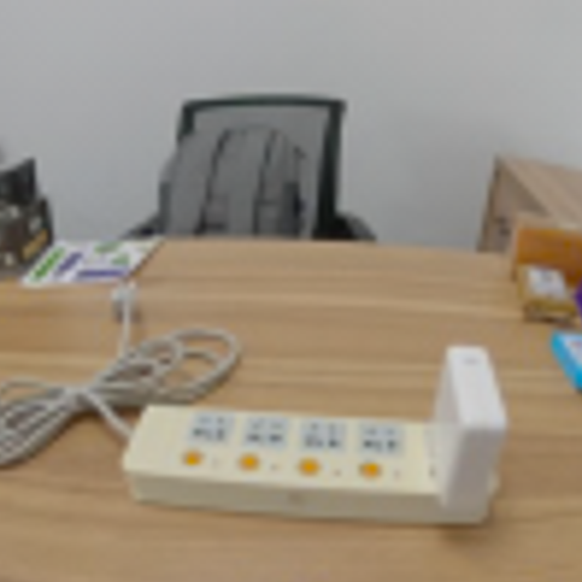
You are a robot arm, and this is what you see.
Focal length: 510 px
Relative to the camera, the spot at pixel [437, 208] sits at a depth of 1.8 m.
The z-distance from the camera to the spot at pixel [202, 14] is 1.5 m.
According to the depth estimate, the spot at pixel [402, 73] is 1.6 m from the camera.
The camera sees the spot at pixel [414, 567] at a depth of 0.3 m.
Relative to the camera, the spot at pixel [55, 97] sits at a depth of 1.7 m.
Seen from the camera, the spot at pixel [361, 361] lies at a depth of 0.5 m.
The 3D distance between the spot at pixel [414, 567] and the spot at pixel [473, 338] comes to 0.3 m.
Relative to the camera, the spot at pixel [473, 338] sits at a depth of 0.5 m.
